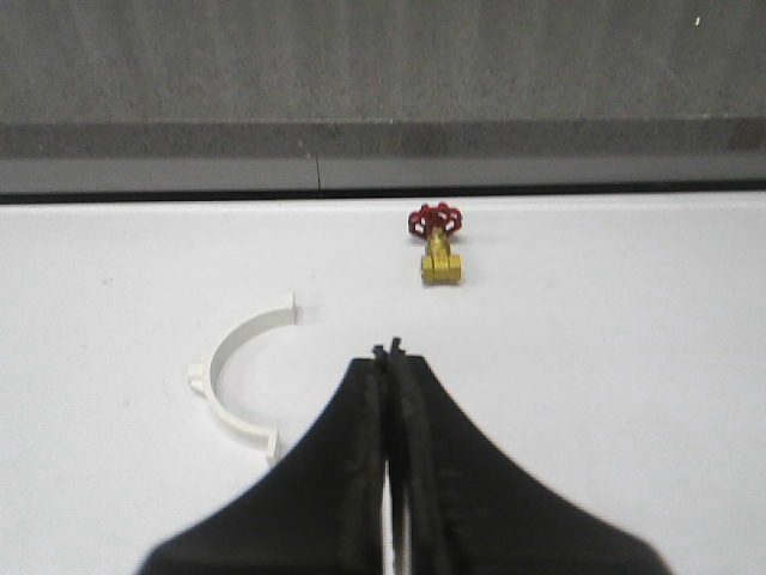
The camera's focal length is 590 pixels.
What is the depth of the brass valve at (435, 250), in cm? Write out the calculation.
Physical size ≈ 7.1 cm
Endpoints: (435, 207), (435, 283)
Apparent size = 283 − 207 = 76 px
Distance from the camera = focal length × physical size / apparent size = 590 × 7.1 / 76 = 55.1 cm
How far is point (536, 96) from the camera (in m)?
0.588
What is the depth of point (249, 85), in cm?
58.2
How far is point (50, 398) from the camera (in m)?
0.439
